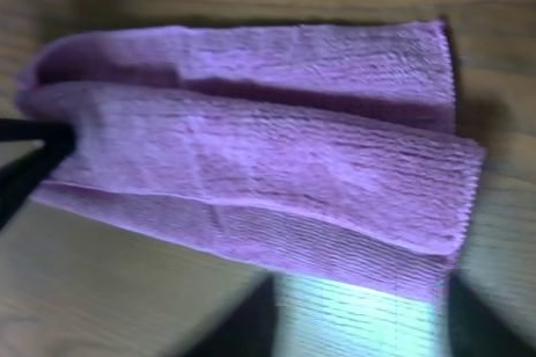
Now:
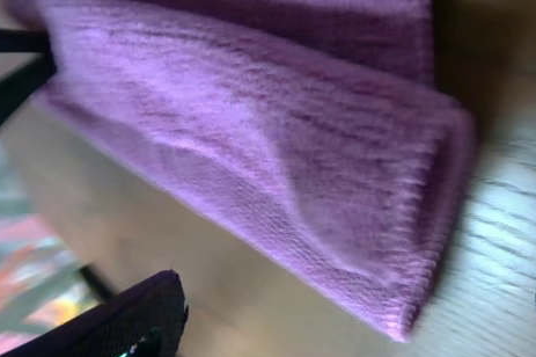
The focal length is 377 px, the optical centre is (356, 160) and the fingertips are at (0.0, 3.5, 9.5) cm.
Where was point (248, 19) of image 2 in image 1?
[345, 109]
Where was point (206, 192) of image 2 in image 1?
[260, 239]
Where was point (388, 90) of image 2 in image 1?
[454, 139]
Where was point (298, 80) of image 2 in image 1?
[401, 137]
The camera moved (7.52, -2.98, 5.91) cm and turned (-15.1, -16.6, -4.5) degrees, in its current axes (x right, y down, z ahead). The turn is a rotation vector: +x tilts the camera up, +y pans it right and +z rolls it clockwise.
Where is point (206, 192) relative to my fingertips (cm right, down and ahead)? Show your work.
Same point in image 1: (260, 239)
Lens distortion: small
Corrected for the turn = (260, 239) rotated by (15.1, 16.6, 4.5) degrees = (371, 134)
Parallax in x = 371 - 206 = 165 px
Pixels from centre = 371 - 356 = 15 px
Depth = (focal length * move right - pixels from centre * move ahead) / parallax = (377 * 7.52 - 15 * 5.91) / 165 = (2835.04 - 88.65) / 165 = 2746.39 / 165 = 16.6 cm
Right of the camera = (x - centre x) * depth / focal length = (206 - 356) * 16.6 / 377 = -6.6 cm
Down from the camera = (y - centre y) * depth / focal length = (192 - 160) * 16.6 / 377 = 1.4 cm
From the fingertips = (right, down, depth) - fingertips = (-6.6, 1.4, 16.6) - (0.0, 3.5, 9.5) = (-6.6, -2.1, 7.1) cm
Would the fingertips close on that exact spot? no
